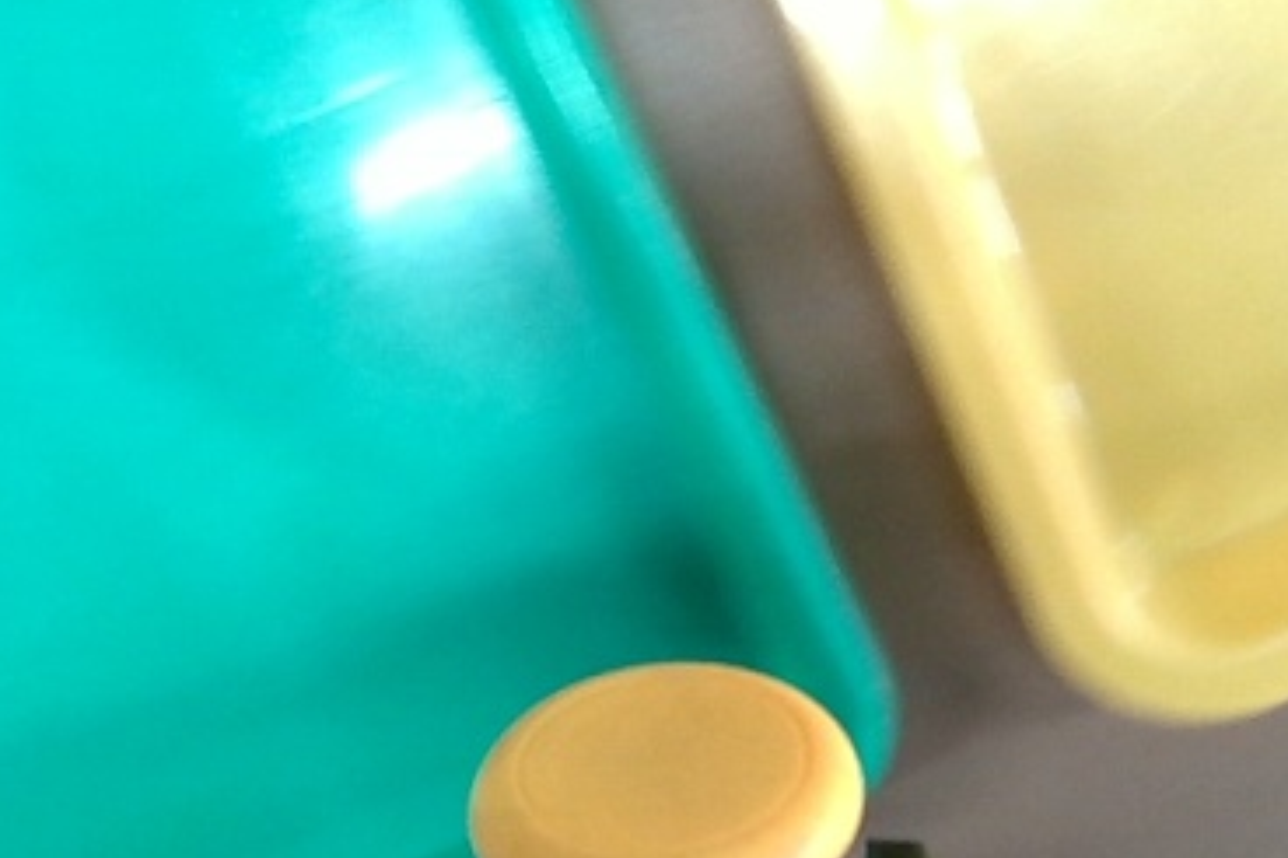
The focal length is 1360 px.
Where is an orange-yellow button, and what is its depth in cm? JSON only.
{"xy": [652, 807], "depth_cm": 13.8}
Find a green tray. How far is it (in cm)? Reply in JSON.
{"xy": [211, 372], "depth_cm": 26.9}
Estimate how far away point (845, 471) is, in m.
0.279
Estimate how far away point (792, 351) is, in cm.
27.3
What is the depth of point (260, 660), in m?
0.282
